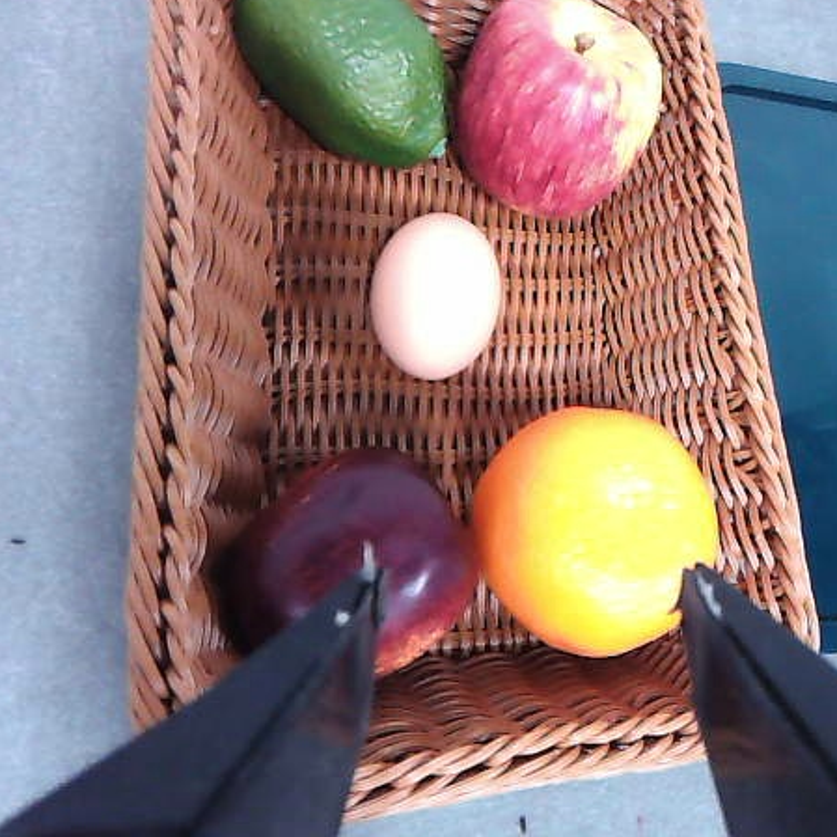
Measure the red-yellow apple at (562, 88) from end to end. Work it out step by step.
Physical size ≈ 7.6 cm
Opposite edges: (506, 203), (603, 8)
Size in pixels = sqrt((603 - 506)^2 + (203 - 8)^2) = 218 px
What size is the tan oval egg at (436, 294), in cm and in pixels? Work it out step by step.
Physical size ≈ 5.6 cm
Opposite edges: (436, 213), (436, 379)
Size in pixels = 379 - 213 = 166 px
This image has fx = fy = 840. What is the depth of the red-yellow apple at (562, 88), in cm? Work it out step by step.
Depth = focal length * physical size / size in pixels = 840 * 7.6 / 218 = 29.3 cm
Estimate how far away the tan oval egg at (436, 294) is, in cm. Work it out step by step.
Depth = focal length * physical size / size in pixels = 840 * 5.6 / 166 = 28.3 cm
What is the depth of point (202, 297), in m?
0.238
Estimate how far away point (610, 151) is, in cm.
29.3
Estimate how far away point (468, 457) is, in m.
0.302
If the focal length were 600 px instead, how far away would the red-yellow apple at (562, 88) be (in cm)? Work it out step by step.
Depth = focal length * physical size / size in pixels = 600 * 7.6 / 218 = 20.9 cm
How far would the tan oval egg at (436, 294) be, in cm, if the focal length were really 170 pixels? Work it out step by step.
Depth = focal length * physical size / size in pixels = 170 * 5.6 / 166 = 5.7 cm
